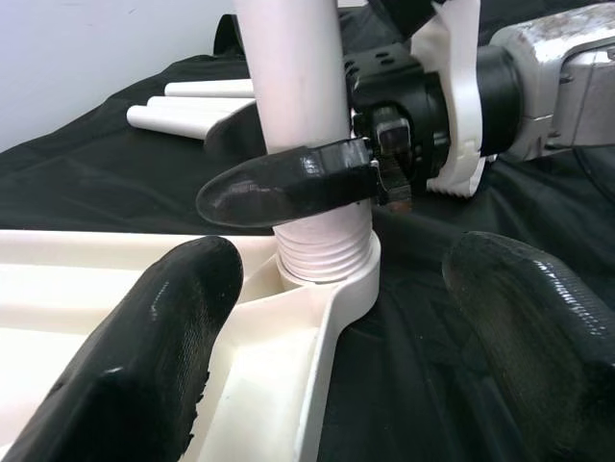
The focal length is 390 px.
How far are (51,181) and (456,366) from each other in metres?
0.373

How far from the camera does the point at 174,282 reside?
73 mm

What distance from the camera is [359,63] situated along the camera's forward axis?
0.559 feet

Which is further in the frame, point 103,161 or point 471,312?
point 103,161

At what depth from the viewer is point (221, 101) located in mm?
380

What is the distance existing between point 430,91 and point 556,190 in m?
0.158

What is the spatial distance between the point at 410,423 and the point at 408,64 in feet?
0.478

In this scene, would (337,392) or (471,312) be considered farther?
(337,392)

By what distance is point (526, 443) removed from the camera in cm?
7.0

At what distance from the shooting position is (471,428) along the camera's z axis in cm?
15.4

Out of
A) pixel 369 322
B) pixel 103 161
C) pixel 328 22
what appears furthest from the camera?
pixel 103 161

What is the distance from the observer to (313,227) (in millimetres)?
165

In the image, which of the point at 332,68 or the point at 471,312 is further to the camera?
the point at 332,68

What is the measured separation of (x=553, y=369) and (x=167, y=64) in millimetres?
718

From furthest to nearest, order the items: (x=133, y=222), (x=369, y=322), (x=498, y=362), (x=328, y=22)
(x=133, y=222), (x=369, y=322), (x=328, y=22), (x=498, y=362)

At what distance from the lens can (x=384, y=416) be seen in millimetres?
163

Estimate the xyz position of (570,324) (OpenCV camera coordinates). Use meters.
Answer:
(0.040, 0.015, 0.061)

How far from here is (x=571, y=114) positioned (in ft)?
0.523

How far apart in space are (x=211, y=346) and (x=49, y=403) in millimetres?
35

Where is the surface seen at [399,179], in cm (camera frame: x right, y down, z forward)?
(3.3, -1.8, 15.0)

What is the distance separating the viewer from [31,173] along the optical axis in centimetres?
37.8

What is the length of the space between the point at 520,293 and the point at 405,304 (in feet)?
0.445

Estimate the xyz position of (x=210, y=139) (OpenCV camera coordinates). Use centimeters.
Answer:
(-5.3, -4.6, 20.5)
